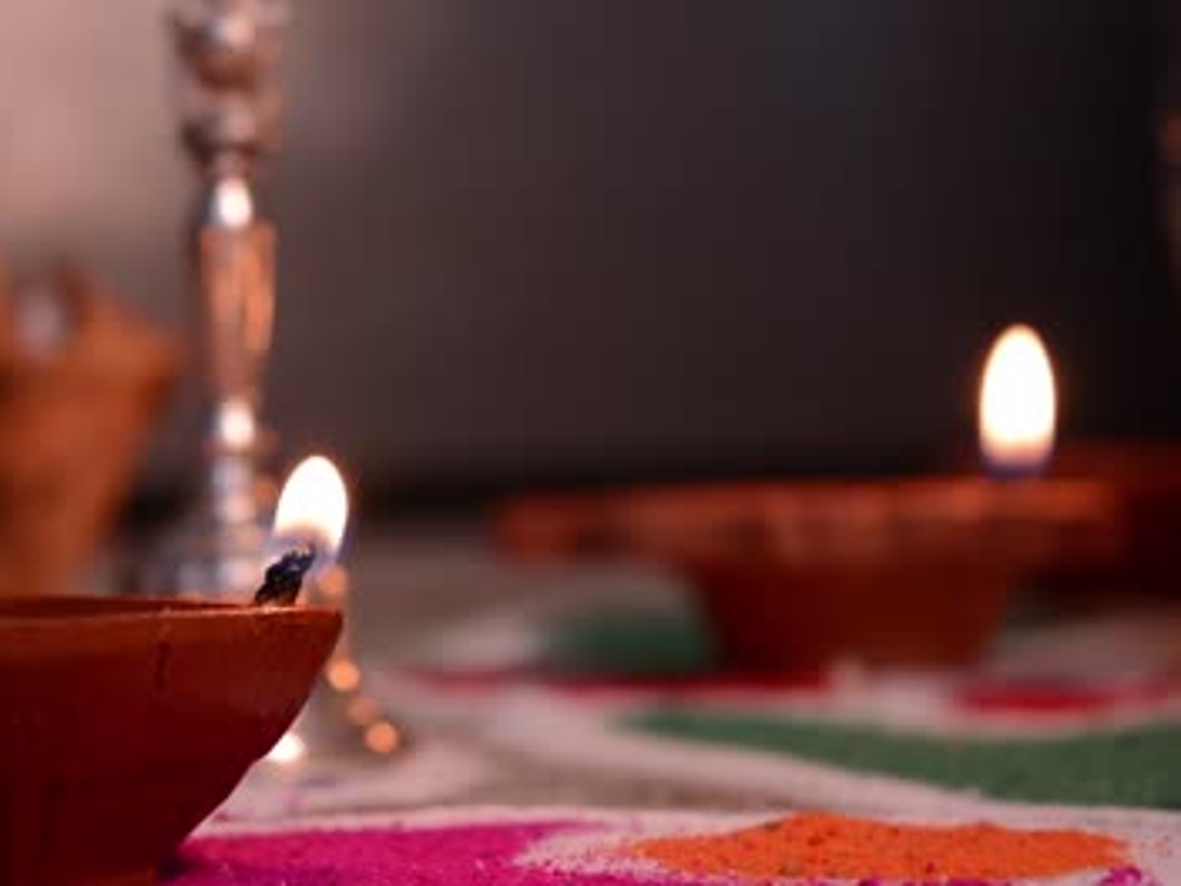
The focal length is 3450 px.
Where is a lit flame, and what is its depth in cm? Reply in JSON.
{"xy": [1018, 404], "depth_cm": 59.5}
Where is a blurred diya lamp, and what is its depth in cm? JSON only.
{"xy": [860, 538], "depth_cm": 61.5}
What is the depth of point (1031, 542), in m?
0.61
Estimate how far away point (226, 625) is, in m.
0.41
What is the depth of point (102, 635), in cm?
40.7
